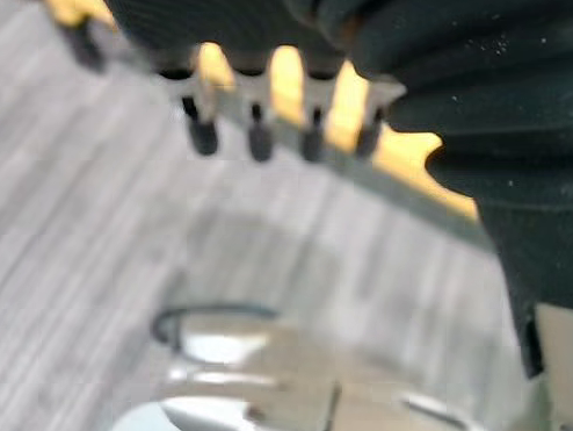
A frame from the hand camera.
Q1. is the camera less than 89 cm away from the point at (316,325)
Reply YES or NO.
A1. YES

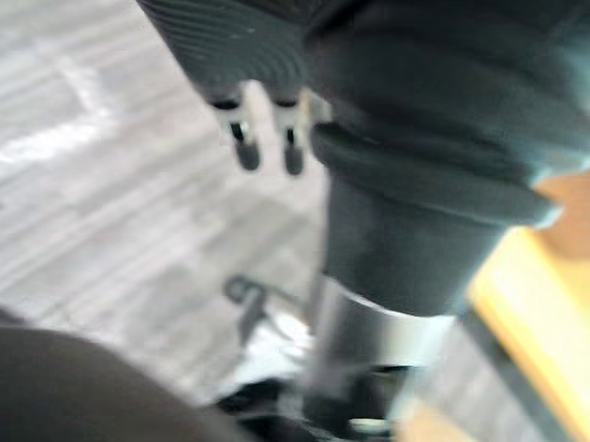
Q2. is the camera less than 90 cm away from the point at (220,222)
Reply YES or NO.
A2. YES

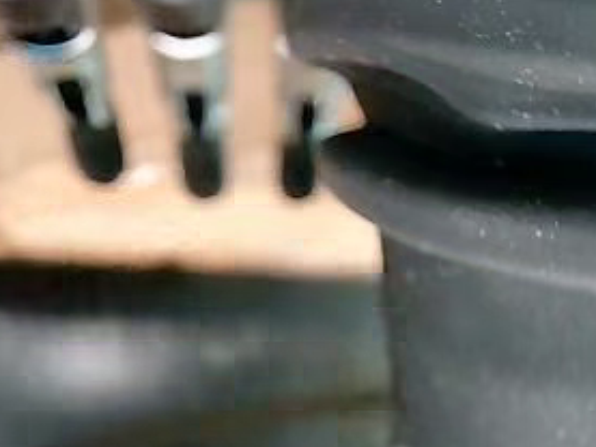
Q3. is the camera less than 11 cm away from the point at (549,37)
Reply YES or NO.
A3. YES

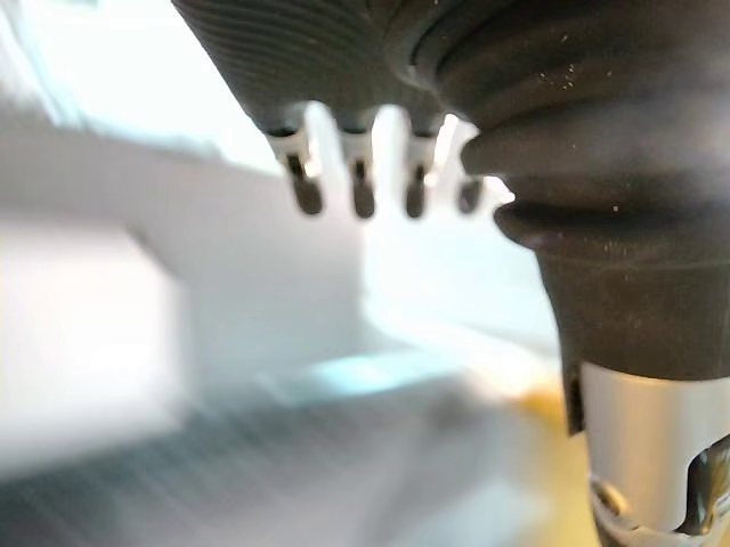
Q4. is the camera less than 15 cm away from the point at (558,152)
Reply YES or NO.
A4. YES

